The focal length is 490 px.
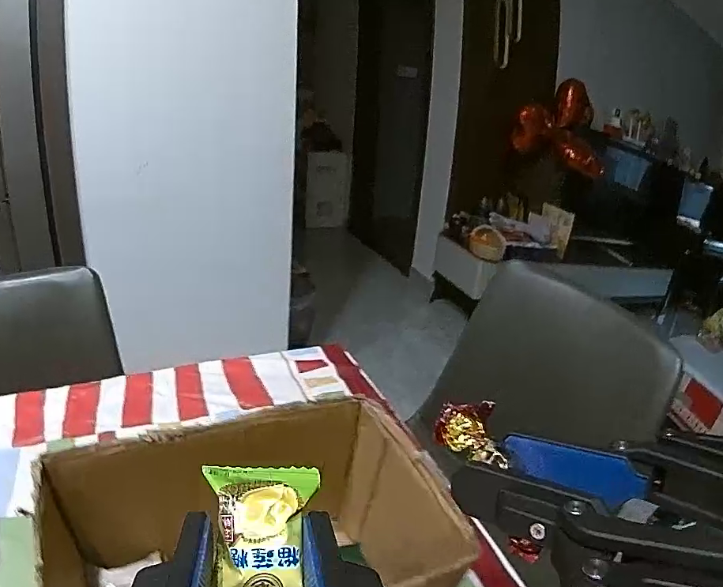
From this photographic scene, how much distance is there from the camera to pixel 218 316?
144.1cm

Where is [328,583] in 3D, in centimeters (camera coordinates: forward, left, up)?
(8.0, 0.4, -5.4)

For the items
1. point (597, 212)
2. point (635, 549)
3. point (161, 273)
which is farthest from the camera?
point (597, 212)

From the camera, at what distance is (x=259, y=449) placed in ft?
1.03

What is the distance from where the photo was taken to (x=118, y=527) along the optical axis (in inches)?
11.26

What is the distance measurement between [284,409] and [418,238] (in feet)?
8.54

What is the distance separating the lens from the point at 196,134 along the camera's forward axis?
1192 millimetres

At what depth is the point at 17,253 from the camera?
1280 millimetres

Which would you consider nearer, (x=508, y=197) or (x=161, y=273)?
(x=161, y=273)

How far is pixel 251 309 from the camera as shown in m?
1.49

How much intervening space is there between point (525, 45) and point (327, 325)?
1.84 m

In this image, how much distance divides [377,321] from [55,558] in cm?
221.5

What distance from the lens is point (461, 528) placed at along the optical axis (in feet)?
0.82

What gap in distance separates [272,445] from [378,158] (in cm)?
314.2

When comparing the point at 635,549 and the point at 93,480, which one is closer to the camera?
the point at 635,549

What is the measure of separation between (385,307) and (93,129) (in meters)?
1.77

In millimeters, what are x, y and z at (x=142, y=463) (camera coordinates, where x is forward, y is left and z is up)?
(273, 139, -106)

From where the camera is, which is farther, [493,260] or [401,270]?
[401,270]

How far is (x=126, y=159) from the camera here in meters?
1.13

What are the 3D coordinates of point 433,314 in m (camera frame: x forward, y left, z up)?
(2.578, -0.383, -0.104)

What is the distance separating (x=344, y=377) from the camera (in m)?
0.63

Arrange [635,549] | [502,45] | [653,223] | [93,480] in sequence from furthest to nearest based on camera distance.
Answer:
[653,223]
[502,45]
[93,480]
[635,549]

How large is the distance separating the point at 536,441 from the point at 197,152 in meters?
1.24
